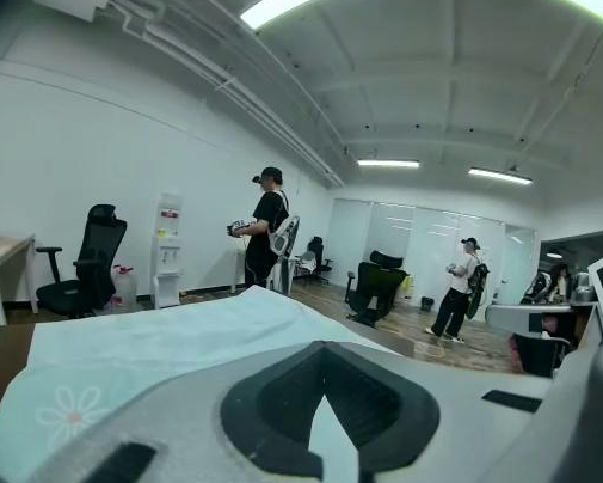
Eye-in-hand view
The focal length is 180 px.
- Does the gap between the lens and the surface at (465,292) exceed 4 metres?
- no
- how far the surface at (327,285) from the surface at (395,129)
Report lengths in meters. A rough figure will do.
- roughly 3.8 metres
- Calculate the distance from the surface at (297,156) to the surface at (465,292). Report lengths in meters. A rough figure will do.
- roughly 3.9 metres
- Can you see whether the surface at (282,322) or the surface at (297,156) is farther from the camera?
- the surface at (297,156)
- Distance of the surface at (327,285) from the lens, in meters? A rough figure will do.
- roughly 4.3 metres
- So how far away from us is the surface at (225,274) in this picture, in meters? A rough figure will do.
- roughly 2.7 metres
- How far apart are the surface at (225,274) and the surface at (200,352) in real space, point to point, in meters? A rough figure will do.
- roughly 2.6 metres
